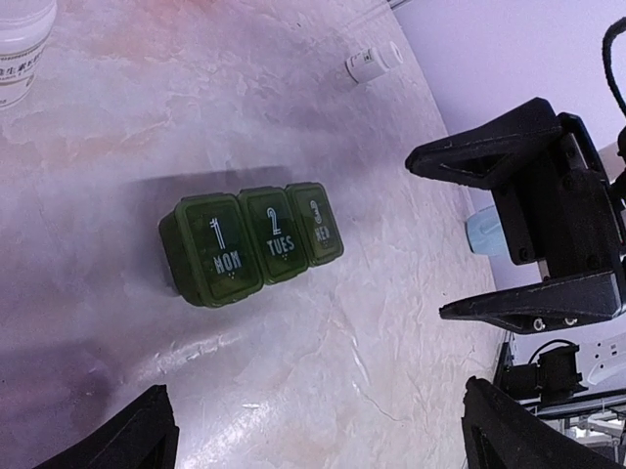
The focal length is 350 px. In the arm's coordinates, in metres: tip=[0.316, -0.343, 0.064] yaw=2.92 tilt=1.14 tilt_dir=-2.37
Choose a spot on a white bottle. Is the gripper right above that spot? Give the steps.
White bottle: pixel (373, 63)
Where the gripper would land: (213, 395)
Gap right in the picture ~ 0.117 m
Gap up in the picture ~ 0.276 m
Picture right, in the arm's axes = (cos(yaw), sin(yaw)) = (cos(2.92), sin(2.92)) = (-0.976, 0.220)
Picture up, in the arm's axes = (-sin(yaw), cos(yaw)) = (-0.220, -0.976)
Move = gap right * picture right + gap up * picture up = 0.117 * (-0.976, 0.220) + 0.276 * (-0.220, -0.976) = (-0.175, -0.244) m
Goal = tip + move = (0.316, -0.343) + (-0.175, -0.244) = (0.141, -0.587) m
Distance to move = sqrt((-0.175)**2 + (-0.244)**2) = 0.300 m
Lined up (within 0.02 m)? 0.300 >= 0.02, so no
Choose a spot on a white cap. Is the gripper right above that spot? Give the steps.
White cap: pixel (389, 53)
Where the gripper would land: (213, 395)
Gap right in the picture ~ 0.119 m
Gap up in the picture ~ 0.280 m
Picture right, in the arm's axes = (cos(yaw), sin(yaw)) = (cos(2.92), sin(2.92)) = (-0.976, 0.220)
Picture up, in the arm's axes = (-sin(yaw), cos(yaw)) = (-0.220, -0.976)
Move = gap right * picture right + gap up * picture up = 0.119 * (-0.976, 0.220) + 0.280 * (-0.220, -0.976) = (-0.178, -0.247) m
Goal = tip + move = (0.316, -0.343) + (-0.178, -0.247) = (0.138, -0.590) m
Distance to move = sqrt((-0.178)**2 + (-0.247)**2) = 0.304 m
Lined up (within 0.02 m)? 0.304 >= 0.02, so no
